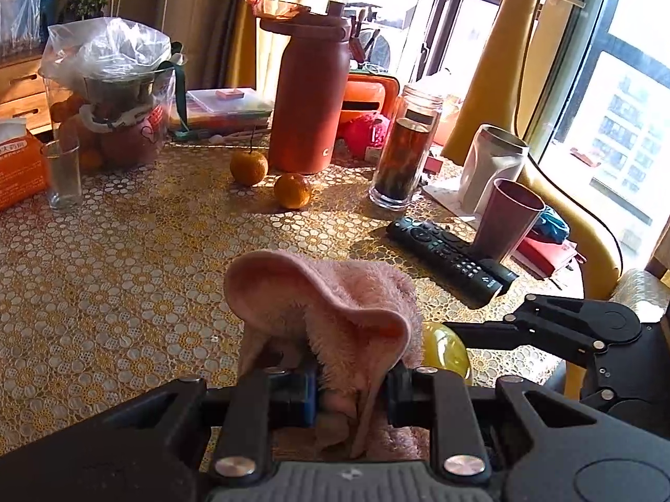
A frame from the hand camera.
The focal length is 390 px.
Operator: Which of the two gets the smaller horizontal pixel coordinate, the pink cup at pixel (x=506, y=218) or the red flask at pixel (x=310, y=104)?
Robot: the red flask
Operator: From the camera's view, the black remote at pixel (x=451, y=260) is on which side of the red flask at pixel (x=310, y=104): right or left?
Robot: right
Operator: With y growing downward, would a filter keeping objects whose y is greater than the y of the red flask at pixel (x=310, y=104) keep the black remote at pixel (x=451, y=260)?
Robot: yes
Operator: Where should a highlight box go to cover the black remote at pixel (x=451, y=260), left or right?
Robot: right
